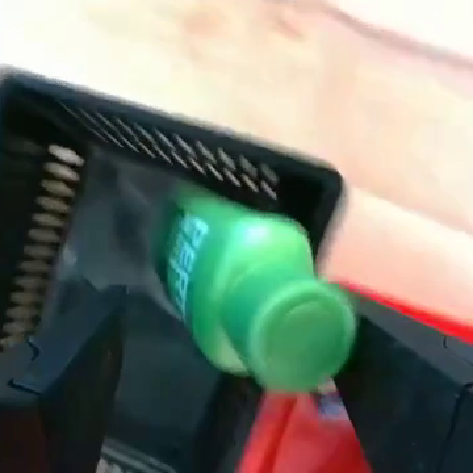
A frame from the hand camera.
(1) Looking at this frame, how far are the fingertips from the bright green bottle, in mm? Digits only.
Solution: 27
